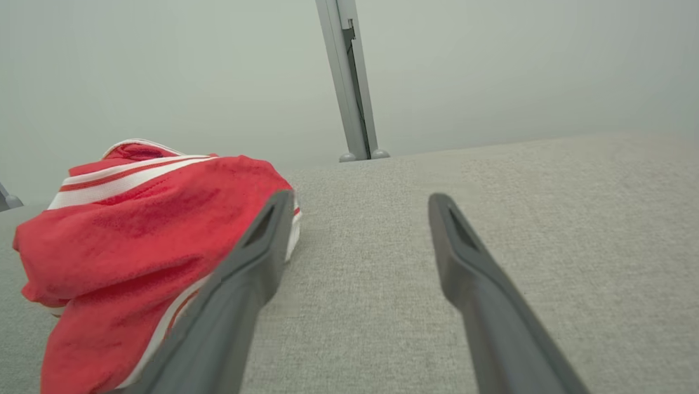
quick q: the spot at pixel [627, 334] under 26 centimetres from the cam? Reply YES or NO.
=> YES
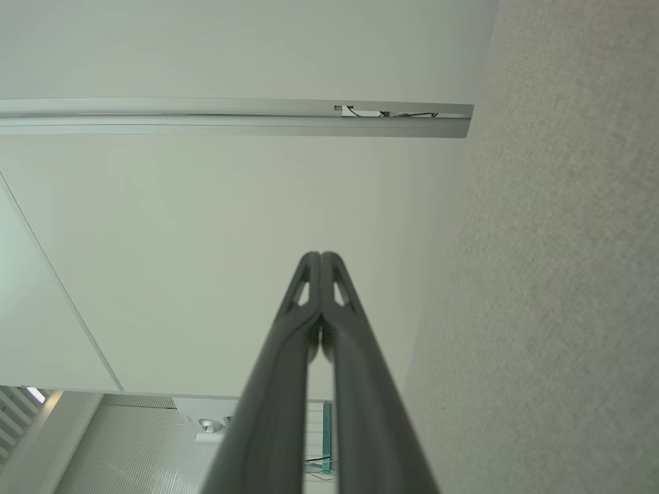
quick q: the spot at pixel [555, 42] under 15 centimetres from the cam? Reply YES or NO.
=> NO
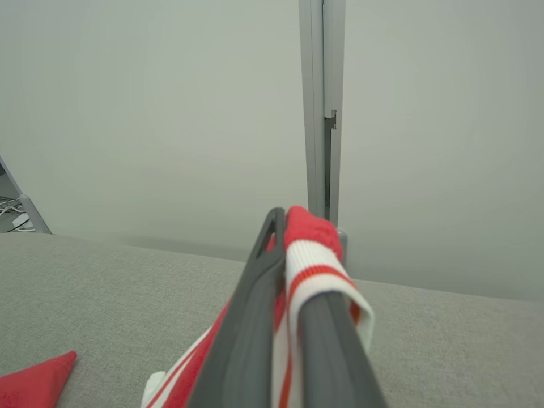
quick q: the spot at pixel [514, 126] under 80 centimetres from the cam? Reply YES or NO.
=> YES
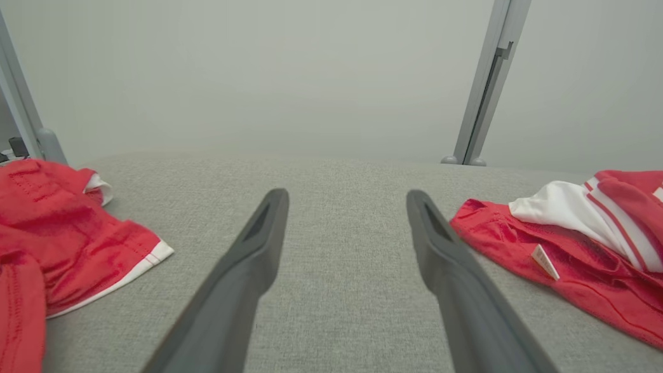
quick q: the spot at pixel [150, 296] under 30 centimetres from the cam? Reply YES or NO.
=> YES
